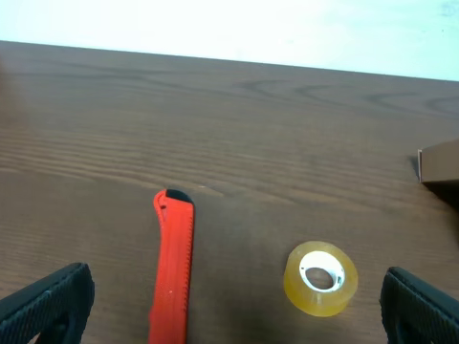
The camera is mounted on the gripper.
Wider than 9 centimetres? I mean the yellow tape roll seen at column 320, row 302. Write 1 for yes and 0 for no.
0
